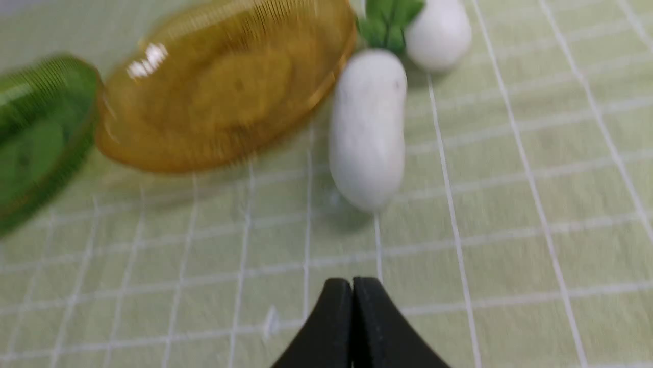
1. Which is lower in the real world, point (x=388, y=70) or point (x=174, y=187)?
point (x=174, y=187)
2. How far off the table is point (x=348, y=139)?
4.6 cm
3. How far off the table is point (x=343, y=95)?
4.9 cm
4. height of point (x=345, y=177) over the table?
3.5 cm
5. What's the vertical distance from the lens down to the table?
25.2 cm
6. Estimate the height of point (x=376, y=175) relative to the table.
3.7 cm
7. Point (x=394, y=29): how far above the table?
4.3 cm
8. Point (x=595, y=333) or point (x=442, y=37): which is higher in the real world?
point (x=442, y=37)
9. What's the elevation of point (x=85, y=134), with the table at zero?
3.0 cm
